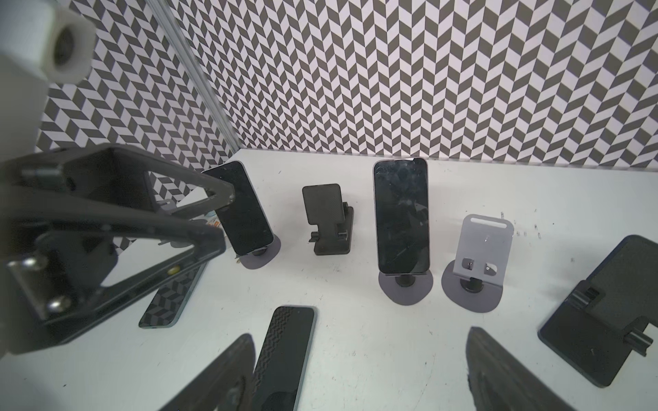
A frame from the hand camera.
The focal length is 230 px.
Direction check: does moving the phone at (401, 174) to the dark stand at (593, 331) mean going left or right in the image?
right
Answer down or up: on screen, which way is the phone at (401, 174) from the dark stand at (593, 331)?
up
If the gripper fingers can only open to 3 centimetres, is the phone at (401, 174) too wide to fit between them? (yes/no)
Yes.
